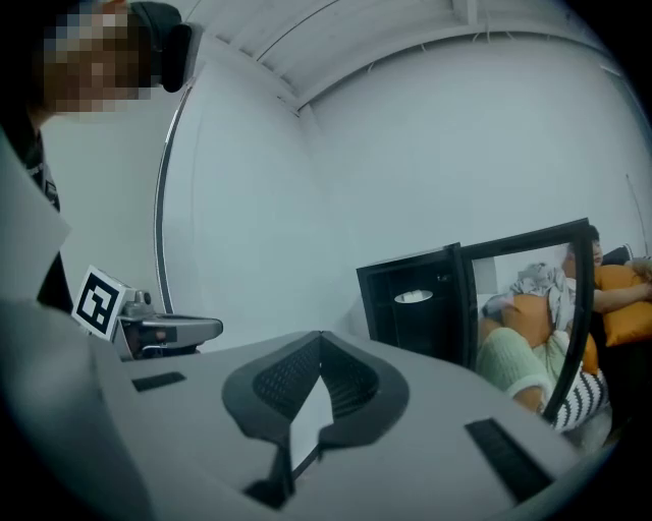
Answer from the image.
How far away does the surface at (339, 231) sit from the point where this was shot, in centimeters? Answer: 115.5 cm
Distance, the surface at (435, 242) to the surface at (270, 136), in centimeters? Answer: 127.7 cm
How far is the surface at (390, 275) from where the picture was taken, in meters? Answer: 0.620 m
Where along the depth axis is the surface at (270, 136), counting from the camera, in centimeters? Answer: 85.8 cm
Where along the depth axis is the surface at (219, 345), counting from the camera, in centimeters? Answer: 40.8 cm
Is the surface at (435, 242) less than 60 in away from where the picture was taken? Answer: yes
